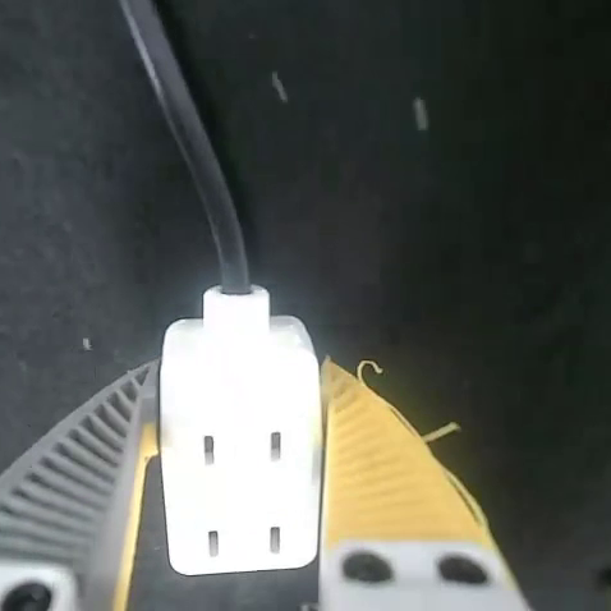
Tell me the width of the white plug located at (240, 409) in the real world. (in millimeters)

Around 31 millimeters across.

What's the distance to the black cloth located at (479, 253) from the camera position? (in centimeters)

11.2 centimeters or so.

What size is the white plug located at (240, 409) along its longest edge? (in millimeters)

Somewhere around 57 millimeters.

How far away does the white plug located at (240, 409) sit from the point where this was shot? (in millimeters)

The camera is 111 millimeters from the white plug located at (240, 409).

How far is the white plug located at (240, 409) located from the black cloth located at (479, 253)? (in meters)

About 0.055 meters.

